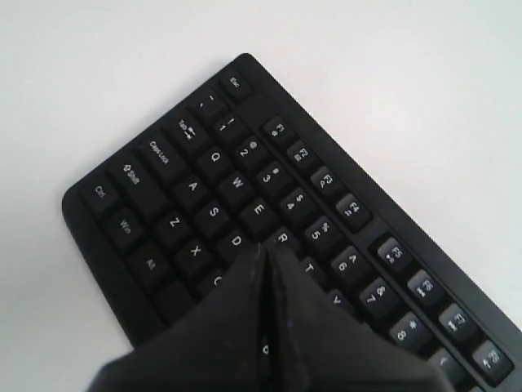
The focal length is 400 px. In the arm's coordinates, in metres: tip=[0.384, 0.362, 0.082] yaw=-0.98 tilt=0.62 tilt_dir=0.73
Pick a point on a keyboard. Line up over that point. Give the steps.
Keyboard: pixel (236, 169)
Spot straight below the gripper: (277, 288)
Offset right in the image ≈ -0.021 m
Offset up in the image ≈ 0.061 m
Image right, in the arm's axes = (cos(yaw), sin(yaw)) = (cos(-0.98), sin(-0.98)) = (0.557, -0.830)
Image up, in the arm's axes = (-sin(yaw), cos(yaw)) = (0.830, 0.557)
Move = offset right × image right + offset up × image up = -0.021 × (0.557, -0.830) + 0.061 × (0.830, 0.557) = (0.039, 0.051) m
New position = tip + move = (0.384, 0.362) + (0.039, 0.051) = (0.423, 0.413) m
Distance to move = √(0.039² + 0.051²) = 0.064 m
Lined up already (within 0.02 m)? 0.064 ≥ 0.02, so no
